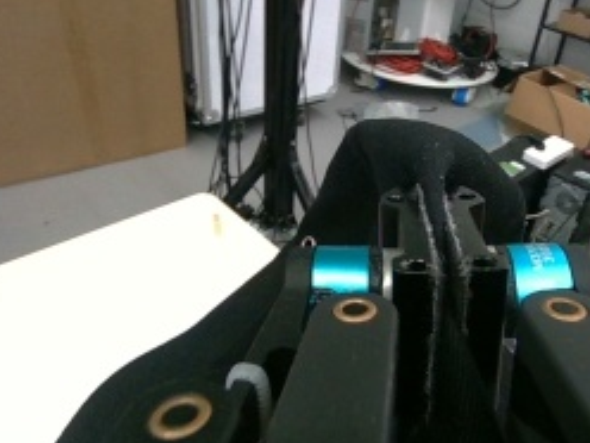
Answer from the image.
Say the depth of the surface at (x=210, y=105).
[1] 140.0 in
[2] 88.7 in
2
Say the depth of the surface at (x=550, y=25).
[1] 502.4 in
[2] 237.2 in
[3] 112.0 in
3
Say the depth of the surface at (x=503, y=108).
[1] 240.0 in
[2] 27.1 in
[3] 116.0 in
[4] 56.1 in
3
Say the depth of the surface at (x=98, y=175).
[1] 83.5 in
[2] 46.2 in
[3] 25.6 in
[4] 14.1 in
1
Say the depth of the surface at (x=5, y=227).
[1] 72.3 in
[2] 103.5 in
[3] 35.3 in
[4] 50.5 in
1
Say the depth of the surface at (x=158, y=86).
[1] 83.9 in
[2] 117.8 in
1
